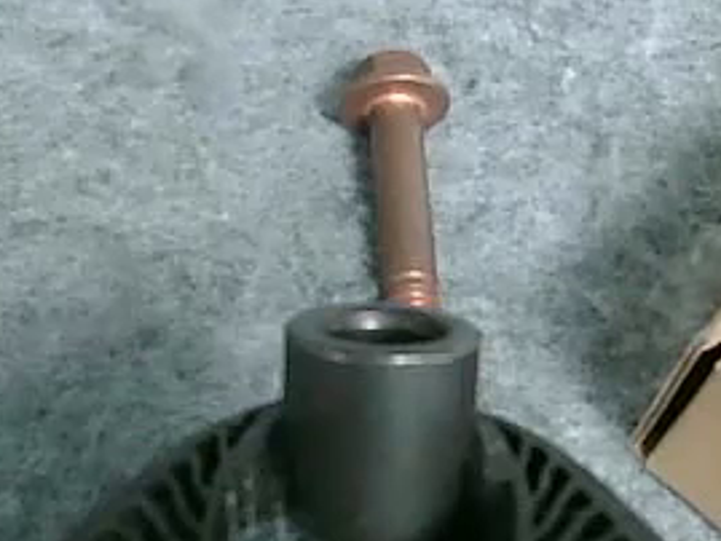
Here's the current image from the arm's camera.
Between point (582, 204) and the black sleeve located at (376, 510), the distance is 0.114 m.
Along the camera's viewing axis, the black sleeve located at (376, 510) is 0.119 m out.
distance from point (355, 41) to point (124, 153) is roughly 0.051 m
The range from the camera to point (194, 204) is 0.211 m.
